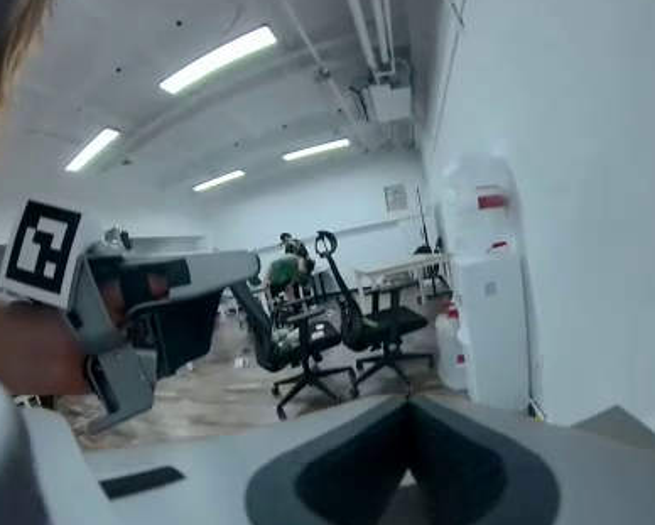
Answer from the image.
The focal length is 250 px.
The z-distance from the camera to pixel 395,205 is 445.1 centimetres.
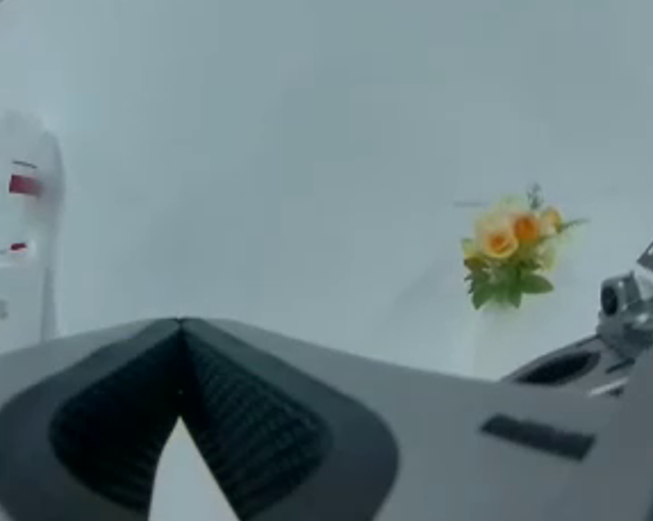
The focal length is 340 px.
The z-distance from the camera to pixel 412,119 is 61.4 centimetres.
